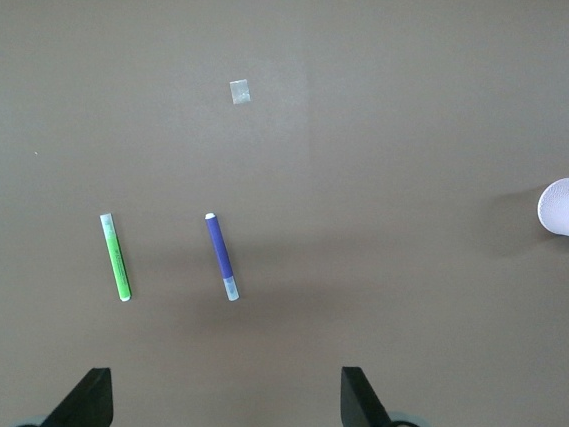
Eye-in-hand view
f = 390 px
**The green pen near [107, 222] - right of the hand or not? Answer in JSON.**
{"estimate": false}

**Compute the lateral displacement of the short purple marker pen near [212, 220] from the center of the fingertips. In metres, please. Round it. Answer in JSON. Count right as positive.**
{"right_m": -0.05}

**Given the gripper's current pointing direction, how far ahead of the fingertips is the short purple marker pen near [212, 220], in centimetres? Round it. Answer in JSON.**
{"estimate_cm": 39}

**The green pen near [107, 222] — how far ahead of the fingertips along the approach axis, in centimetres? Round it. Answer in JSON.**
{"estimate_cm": 40}

